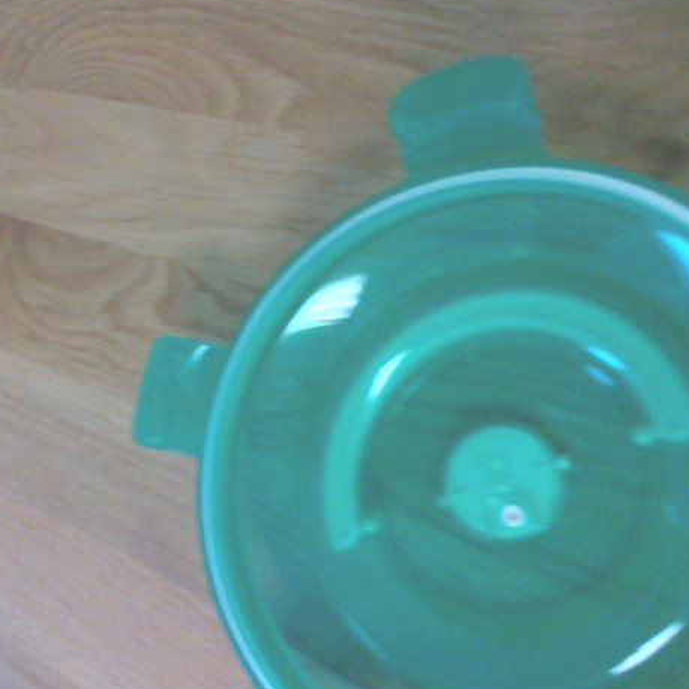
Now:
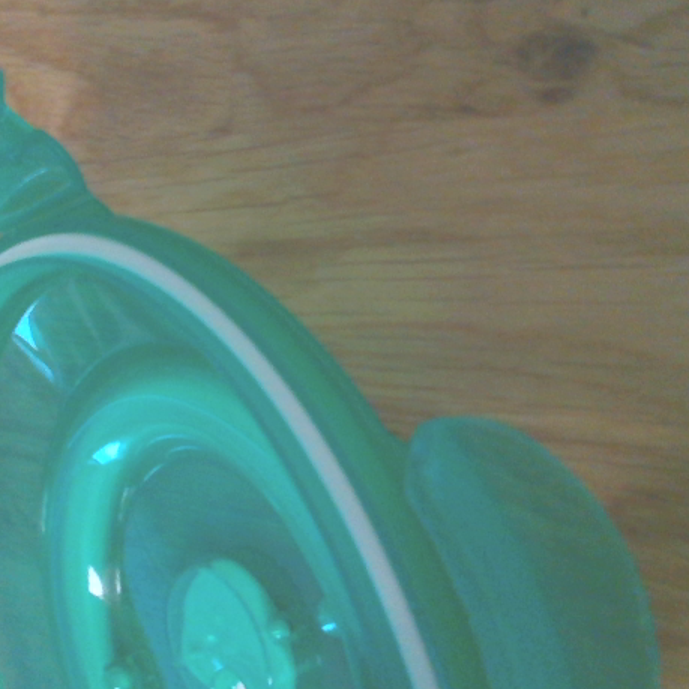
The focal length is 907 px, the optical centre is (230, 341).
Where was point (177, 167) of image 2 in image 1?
[379, 164]
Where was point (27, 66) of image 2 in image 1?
[255, 68]
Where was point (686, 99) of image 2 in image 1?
out of view
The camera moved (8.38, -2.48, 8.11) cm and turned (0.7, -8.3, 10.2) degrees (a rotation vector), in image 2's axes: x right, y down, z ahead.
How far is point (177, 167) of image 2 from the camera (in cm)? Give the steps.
In image 1: (379, 164)
Lens distortion: small
Corrected for the turn = (379, 164) rotated by (-0.7, 8.3, -10.2) degrees = (483, 134)
Shift in x = 483 - 177 = 306 px
Pixels from centre = 483 - 230 = 253 px
Depth = (focal length * move right - pixels from centre * move ahead) / shift = (907 * 8.38 - 253 * 8.11) / 306 = (7600.66 - 2051.83) / 306 = 5548.83 / 306 = 18.1 cm
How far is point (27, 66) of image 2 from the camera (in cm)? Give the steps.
In image 1: (255, 68)
Lens distortion: small
Corrected for the turn = (255, 68) rotated by (-0.7, 8.3, -10.2) degrees = (338, 65)
Shift in x = 338 - 27 = 311 px
Pixels from centre = 338 - 230 = 108 px
Depth = (focal length * move right - pixels from centre * move ahead) / shift = (907 * 8.38 - 108 * 8.11) / 311 = (7600.66 - 875.88) / 311 = 6724.78 / 311 = 21.6 cm
